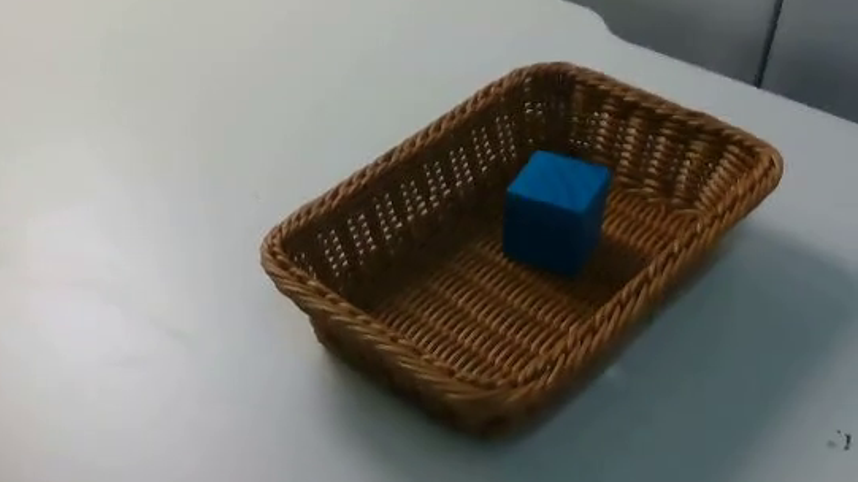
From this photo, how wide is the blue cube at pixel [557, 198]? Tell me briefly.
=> Just about 63 mm.
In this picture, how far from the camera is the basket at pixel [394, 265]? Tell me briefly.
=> Close to 634 mm.
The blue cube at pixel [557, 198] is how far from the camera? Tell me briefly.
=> The blue cube at pixel [557, 198] sits about 587 mm away.
